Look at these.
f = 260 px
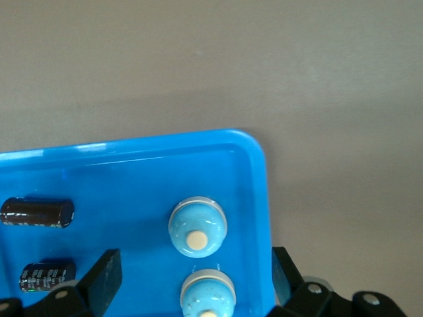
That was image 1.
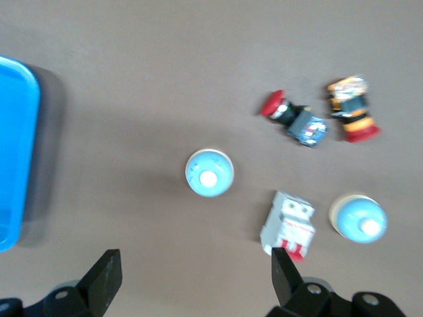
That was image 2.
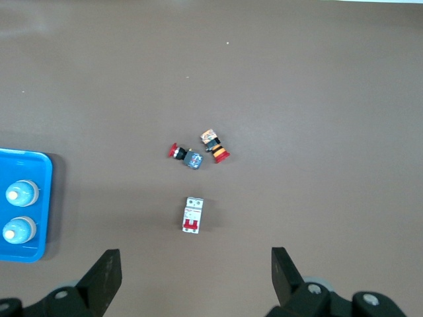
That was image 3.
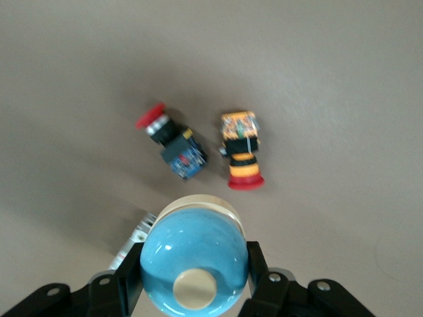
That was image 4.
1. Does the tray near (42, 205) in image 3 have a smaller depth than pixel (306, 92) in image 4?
no
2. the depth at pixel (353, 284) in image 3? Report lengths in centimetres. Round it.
62
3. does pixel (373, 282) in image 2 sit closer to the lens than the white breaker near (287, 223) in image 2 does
no
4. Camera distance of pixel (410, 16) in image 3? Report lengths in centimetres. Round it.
62
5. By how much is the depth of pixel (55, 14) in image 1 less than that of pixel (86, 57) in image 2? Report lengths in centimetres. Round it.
7
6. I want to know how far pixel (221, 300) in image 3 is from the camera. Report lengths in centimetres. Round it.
63
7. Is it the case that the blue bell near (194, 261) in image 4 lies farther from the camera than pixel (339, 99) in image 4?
no
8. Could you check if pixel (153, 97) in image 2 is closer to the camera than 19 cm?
no
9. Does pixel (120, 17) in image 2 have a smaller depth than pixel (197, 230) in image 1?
no
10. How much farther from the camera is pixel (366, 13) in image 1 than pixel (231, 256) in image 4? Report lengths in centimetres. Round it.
14
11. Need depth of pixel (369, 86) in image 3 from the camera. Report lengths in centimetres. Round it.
62
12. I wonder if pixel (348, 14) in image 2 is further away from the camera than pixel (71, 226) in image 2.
no
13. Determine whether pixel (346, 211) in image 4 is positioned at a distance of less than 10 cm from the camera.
no
